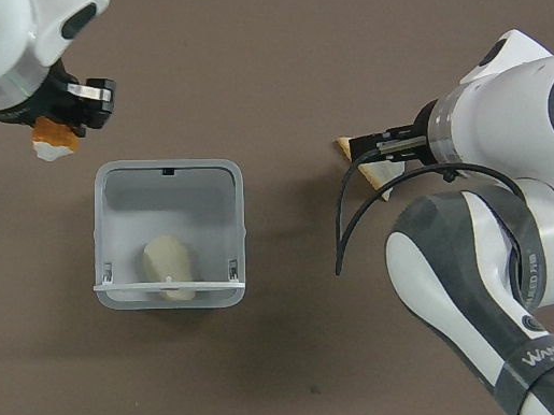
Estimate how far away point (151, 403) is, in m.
0.834
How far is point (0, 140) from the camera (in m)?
0.871
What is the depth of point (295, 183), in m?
0.860
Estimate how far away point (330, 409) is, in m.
0.835
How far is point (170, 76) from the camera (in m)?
0.877
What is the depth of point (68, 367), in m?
0.840
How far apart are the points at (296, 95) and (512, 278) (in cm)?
42.3
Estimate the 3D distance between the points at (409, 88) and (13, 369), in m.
0.566
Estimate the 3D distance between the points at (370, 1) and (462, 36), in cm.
11.6
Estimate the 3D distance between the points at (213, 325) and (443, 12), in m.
0.462
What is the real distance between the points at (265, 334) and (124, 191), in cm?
23.0
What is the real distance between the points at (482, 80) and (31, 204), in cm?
49.9
